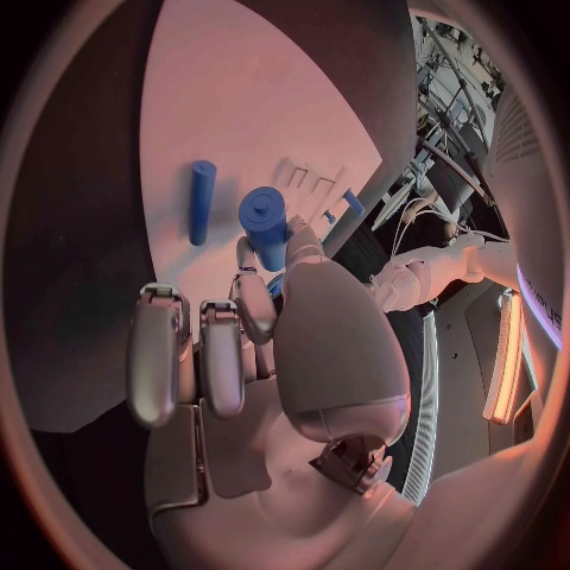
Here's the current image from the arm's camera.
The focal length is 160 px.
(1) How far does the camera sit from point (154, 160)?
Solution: Roughly 60 mm from the viewpoint.
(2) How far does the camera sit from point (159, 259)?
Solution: Roughly 108 mm from the viewpoint.
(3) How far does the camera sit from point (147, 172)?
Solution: Roughly 61 mm from the viewpoint.
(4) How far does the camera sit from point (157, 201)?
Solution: Roughly 77 mm from the viewpoint.
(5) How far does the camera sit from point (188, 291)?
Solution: Roughly 167 mm from the viewpoint.
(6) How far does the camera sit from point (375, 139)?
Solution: Roughly 186 mm from the viewpoint.
